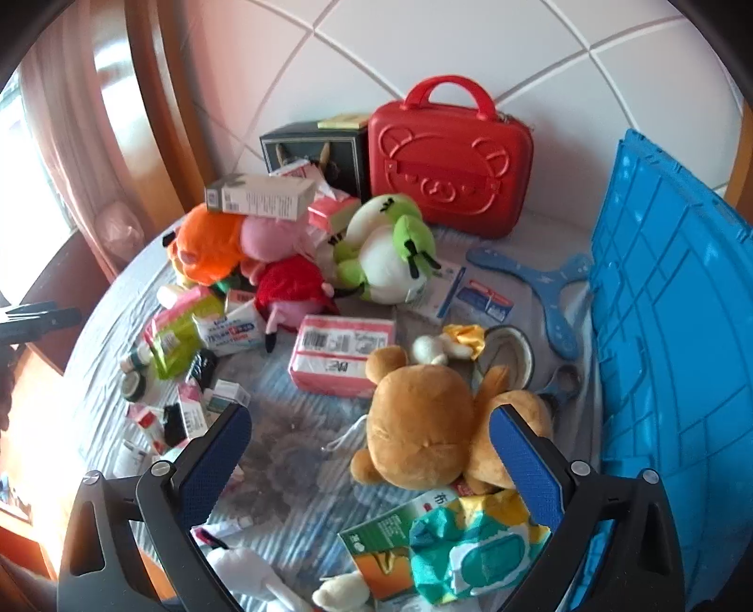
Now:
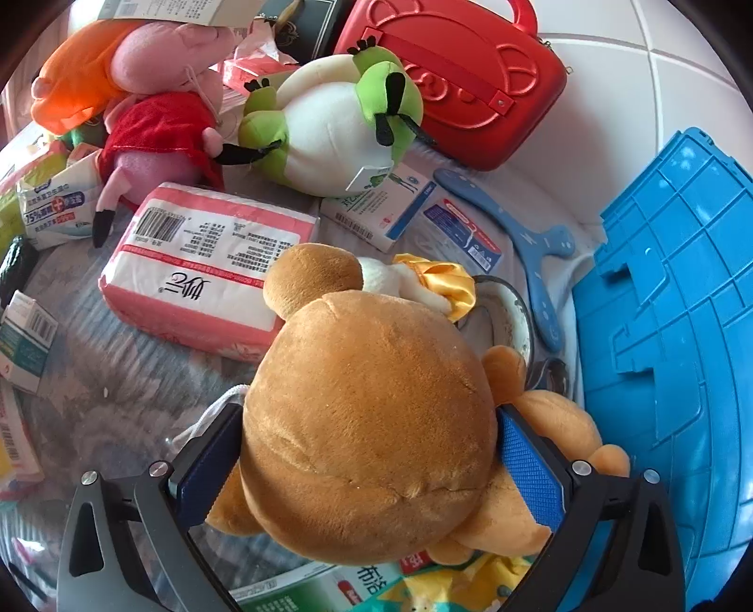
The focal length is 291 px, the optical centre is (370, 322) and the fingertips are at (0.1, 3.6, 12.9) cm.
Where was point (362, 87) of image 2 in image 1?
[395, 241]
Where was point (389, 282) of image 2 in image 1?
[435, 347]
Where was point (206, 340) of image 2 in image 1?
[352, 390]
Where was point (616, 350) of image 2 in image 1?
[602, 345]
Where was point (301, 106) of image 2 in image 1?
[367, 257]
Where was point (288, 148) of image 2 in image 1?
[369, 285]
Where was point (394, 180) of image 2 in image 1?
[437, 276]
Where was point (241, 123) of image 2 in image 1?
[337, 272]
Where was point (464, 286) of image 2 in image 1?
[478, 338]
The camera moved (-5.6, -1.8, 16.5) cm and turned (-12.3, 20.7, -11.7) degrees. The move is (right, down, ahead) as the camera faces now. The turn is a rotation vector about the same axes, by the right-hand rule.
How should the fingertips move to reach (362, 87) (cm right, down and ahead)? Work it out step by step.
Same point in image 1: (395, 241)
Lens distortion: too large to triangulate
Depth ≈ 14.7 cm
Right of the camera ≈ -0.5 cm
Down from the camera ≈ -15.6 cm
From the fingertips = (right, down, depth) - fingertips = (-0.5, -15.6, 14.7) - (0.1, 3.6, 12.9) = (-0.6, -19.2, 1.8) cm
If I closed now, would that point be between the fingertips? no
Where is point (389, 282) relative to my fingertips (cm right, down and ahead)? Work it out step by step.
Same point in image 1: (435, 347)
Lens distortion: small
Without the rotation = (435, 347) rotated by (12.3, -20.7, 11.7) degrees = (329, 286)
Parallax in x = 329 - 389 = -60 px
Pixels from centre = 329 - 370 = -41 px
Depth = (focal length · move right - pixels from centre · move ahead) / parallax = (291 · (-5.6) - (-41) · 16.5) / (-60) = (-1629.6 - (-676.5)) / (-60) = -953.1 / (-60) = 15.9 cm
Right of the camera = (x - centre x) · depth / focal length = (389 - 370) · 15.9 / 291 = 1.0 cm
Down from the camera = (y - centre y) · depth / focal length = (282 - 322) · 15.9 / 291 = -2.2 cm
From the fingertips = (right, down, depth) - fingertips = (1.0, -2.2, 15.9) - (0.1, 3.6, 12.9) = (0.9, -5.8, 3.0) cm
If I closed now, would that point be between the fingertips? no
